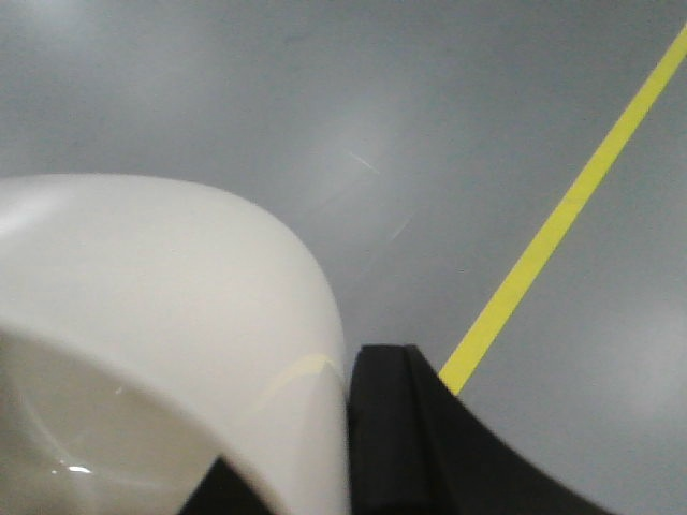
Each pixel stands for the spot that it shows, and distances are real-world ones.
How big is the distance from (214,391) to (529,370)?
3.756 feet

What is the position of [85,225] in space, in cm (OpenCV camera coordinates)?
(-4.4, -0.3, 9.1)

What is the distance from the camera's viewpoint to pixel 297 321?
0.106m

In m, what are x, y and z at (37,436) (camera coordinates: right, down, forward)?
(-0.083, 0.052, 0.145)

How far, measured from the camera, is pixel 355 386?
101mm

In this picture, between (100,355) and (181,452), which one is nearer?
(100,355)

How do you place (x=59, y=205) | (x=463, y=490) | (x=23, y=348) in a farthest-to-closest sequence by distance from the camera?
(x=23, y=348) > (x=59, y=205) > (x=463, y=490)

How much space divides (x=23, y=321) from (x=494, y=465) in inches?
2.52

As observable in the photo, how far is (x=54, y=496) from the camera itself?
0.146m

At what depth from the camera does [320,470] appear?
0.078 meters

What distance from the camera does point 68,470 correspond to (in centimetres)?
14.8

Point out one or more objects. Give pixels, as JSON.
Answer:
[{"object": "grey floor", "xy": [323, 106]}]

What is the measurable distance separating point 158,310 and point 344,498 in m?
0.039

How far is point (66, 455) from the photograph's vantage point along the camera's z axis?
0.148 m

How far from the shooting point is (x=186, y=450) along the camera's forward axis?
0.151m

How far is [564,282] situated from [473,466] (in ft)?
4.010

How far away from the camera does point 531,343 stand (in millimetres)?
1137

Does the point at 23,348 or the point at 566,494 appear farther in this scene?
the point at 23,348
